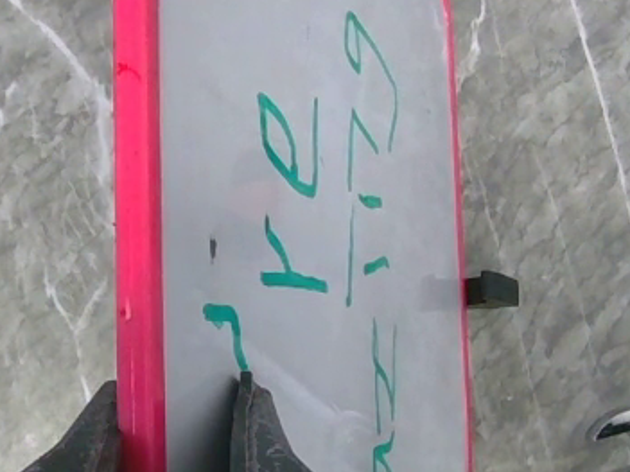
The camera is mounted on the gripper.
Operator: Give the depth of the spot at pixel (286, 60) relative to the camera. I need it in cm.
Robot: The camera is separated from the spot at pixel (286, 60) by 18.4 centimeters.
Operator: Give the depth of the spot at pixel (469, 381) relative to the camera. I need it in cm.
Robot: The camera is separated from the spot at pixel (469, 381) by 36.9 centimeters.
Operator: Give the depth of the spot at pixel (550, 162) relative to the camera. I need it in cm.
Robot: The camera is separated from the spot at pixel (550, 162) by 41.8 centimeters.
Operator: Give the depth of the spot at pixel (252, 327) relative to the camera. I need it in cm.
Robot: The camera is separated from the spot at pixel (252, 327) by 14.9 centimeters.
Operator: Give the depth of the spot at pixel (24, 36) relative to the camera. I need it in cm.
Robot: The camera is separated from the spot at pixel (24, 36) by 37.8 centimeters.
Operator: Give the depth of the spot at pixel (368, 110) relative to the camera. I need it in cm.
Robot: The camera is separated from the spot at pixel (368, 110) by 24.7 centimeters.
